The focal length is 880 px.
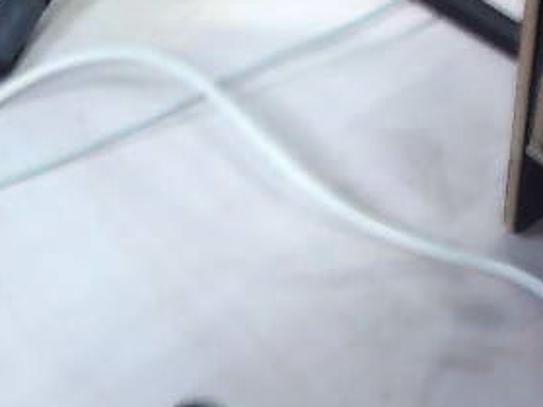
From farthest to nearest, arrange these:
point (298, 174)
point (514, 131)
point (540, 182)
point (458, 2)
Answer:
point (458, 2)
point (298, 174)
point (540, 182)
point (514, 131)

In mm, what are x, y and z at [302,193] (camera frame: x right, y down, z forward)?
(11, -4, 325)

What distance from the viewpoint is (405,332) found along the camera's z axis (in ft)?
0.922

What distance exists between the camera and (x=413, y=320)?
0.283 metres

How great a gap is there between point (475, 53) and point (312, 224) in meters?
0.107

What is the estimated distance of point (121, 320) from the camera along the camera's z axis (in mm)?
299

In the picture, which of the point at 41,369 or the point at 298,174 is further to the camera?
the point at 298,174

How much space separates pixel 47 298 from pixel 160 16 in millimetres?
158

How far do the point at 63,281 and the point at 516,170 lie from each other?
6.24 inches

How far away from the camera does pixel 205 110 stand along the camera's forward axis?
0.362 metres

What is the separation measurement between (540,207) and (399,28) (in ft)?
0.384

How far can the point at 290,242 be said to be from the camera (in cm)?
31.0

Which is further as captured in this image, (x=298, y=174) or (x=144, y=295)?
(x=298, y=174)

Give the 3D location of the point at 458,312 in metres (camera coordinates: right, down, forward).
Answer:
(0.059, 0.034, 0.283)

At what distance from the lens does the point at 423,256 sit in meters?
0.299

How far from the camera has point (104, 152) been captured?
35.3cm

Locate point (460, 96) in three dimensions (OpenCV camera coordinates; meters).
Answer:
(0.073, -0.041, 0.346)

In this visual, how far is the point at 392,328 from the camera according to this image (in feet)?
0.926

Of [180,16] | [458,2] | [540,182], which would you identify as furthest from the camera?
[180,16]

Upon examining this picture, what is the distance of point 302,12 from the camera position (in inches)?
15.53

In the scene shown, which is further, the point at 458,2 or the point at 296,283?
the point at 458,2

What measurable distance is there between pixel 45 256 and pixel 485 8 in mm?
203

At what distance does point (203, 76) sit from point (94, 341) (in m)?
0.130
